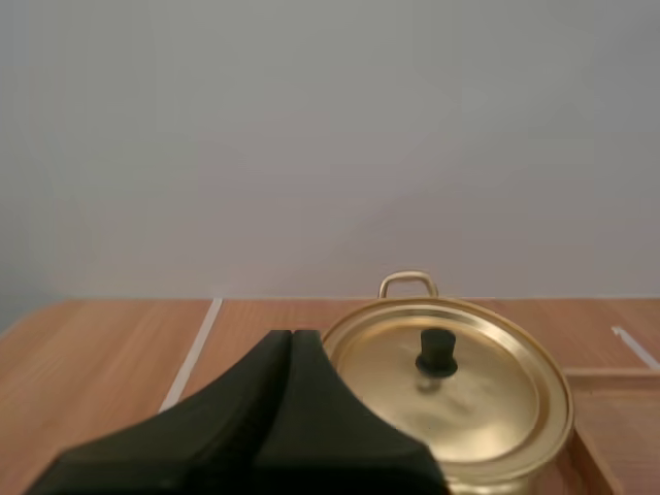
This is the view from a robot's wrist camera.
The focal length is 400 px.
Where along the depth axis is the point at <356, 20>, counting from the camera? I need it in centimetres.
about 35.4 cm
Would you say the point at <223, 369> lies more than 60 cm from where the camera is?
no
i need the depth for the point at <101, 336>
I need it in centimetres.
about 42.7 cm
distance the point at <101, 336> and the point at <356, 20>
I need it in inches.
about 16.1 in
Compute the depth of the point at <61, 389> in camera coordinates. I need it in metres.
about 0.357 m
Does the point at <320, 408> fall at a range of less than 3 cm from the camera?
no
